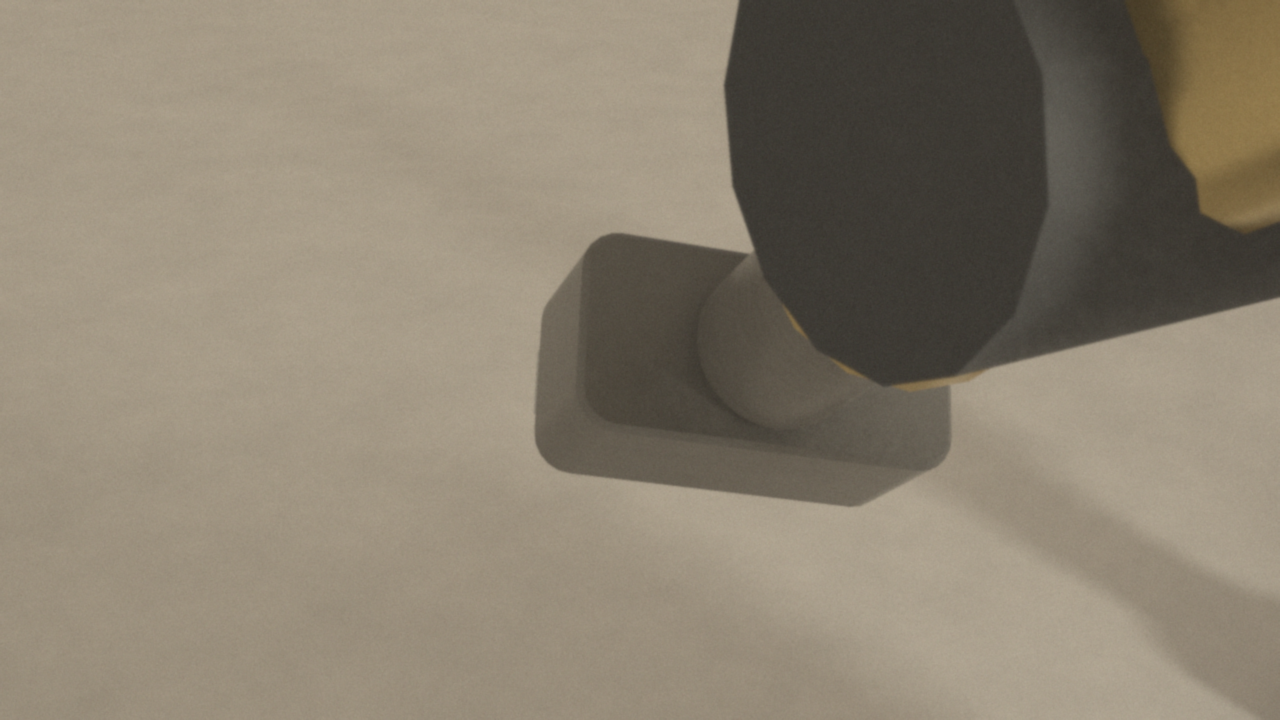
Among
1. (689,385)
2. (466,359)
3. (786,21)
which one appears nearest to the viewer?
(786,21)

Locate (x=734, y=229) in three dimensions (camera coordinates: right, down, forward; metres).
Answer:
(0.069, -0.095, 1.212)

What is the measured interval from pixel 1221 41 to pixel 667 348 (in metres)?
0.201

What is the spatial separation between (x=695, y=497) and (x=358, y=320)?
0.310m

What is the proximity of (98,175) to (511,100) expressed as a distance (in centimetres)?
41.7

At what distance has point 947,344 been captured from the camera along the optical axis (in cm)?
27.1

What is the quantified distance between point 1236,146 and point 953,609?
482 mm

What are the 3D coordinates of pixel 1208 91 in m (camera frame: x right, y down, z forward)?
(0.085, -0.040, 0.249)

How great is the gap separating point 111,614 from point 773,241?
47.8 cm

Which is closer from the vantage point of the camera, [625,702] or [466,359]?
[625,702]

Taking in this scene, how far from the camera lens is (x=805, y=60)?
29.0cm

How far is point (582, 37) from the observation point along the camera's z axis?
6.150 ft

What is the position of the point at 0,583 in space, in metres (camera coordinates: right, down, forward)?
(-0.277, 0.097, 0.719)

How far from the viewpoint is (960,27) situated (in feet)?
0.835

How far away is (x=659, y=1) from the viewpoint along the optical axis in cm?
210.1

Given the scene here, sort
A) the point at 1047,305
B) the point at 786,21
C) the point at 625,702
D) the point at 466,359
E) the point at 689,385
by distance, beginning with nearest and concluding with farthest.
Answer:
the point at 1047,305, the point at 786,21, the point at 689,385, the point at 625,702, the point at 466,359

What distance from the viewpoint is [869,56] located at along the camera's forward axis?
275mm

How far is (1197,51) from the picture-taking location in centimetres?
24.7

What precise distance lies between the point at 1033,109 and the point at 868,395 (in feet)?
0.649

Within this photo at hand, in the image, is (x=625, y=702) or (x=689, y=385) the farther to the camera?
(x=625, y=702)

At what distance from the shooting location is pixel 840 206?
28.9 centimetres

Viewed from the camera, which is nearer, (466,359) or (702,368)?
(702,368)

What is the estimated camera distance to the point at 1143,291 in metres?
0.272
